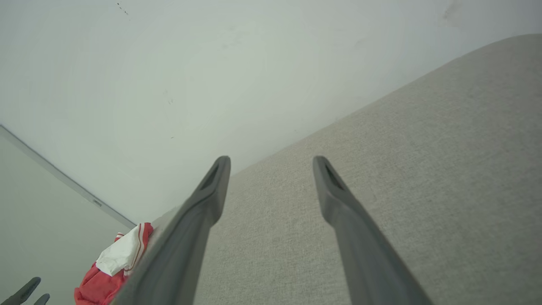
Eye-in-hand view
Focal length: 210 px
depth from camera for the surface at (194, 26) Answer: ~54.2cm
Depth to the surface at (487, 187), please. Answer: ~17.6cm
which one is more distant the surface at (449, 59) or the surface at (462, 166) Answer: The surface at (449, 59)
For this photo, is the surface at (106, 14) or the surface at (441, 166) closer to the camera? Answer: The surface at (441, 166)
